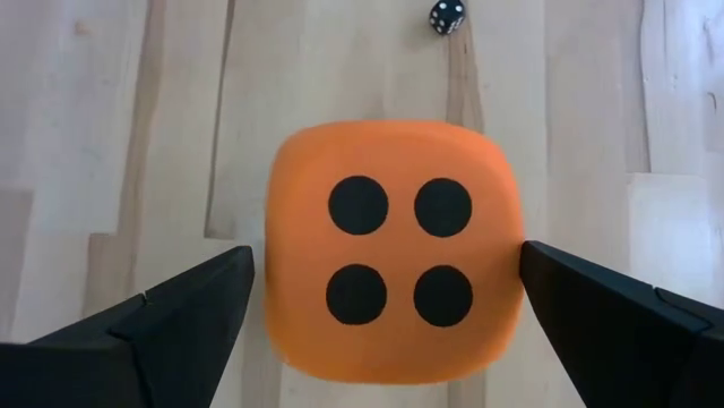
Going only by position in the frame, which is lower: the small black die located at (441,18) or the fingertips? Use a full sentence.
The fingertips are lower in the frame.
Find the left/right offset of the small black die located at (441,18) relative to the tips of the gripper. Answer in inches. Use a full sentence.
To line the gripper up with the small black die located at (441,18), it needs to move 1.3 in right.
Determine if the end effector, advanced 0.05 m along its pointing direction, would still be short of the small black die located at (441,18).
Yes
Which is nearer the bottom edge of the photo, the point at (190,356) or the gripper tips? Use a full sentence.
The point at (190,356) is nearer the bottom of the photo than the gripper tips.
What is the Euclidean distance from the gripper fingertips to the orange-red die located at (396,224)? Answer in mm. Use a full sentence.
From the fingertips, the distance to the orange-red die located at (396,224) comes to 12 mm.
